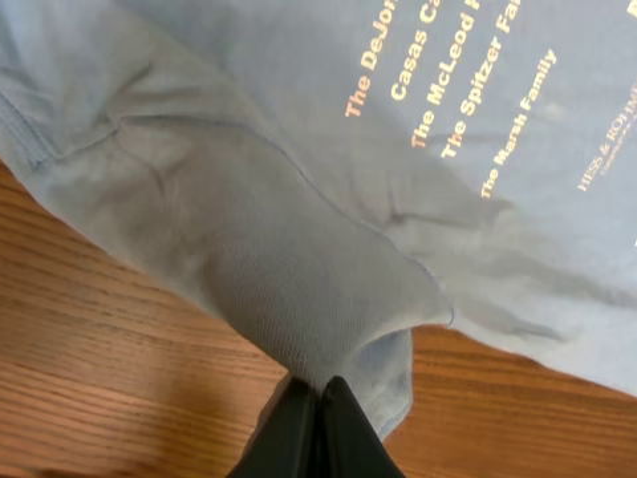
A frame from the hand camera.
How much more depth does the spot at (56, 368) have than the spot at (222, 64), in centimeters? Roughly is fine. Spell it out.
three centimetres
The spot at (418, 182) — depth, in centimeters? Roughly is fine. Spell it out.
twenty-four centimetres
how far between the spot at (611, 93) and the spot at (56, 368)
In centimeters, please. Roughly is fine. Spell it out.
thirty-five centimetres
